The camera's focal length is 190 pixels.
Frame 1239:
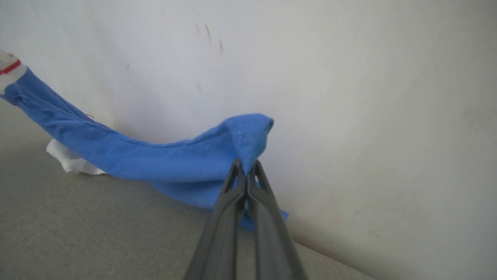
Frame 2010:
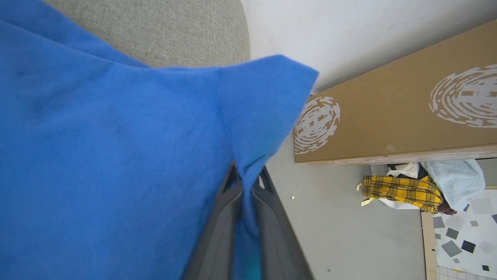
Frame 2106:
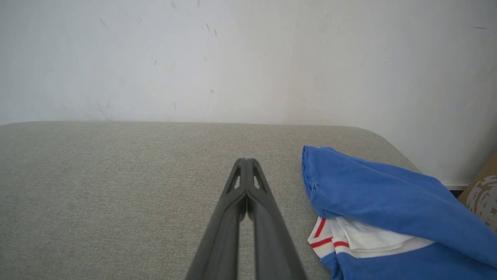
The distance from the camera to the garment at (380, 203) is 21.5cm.
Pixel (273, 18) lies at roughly 45.1cm from the camera.
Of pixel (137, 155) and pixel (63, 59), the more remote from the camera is pixel (63, 59).
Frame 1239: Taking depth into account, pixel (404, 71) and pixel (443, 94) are 3.9cm apart.
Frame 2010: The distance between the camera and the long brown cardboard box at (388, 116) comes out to 47.7cm.
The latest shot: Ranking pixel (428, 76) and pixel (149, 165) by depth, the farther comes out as pixel (428, 76).
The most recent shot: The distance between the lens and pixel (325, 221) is 22.2cm.
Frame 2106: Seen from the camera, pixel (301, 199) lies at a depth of 25.2cm.
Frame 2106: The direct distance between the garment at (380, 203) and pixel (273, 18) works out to 45.5cm.
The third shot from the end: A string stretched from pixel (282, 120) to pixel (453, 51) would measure 16.2cm.
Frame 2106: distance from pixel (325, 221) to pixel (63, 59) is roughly 81.1cm
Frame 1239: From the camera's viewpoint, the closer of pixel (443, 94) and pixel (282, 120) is pixel (443, 94).
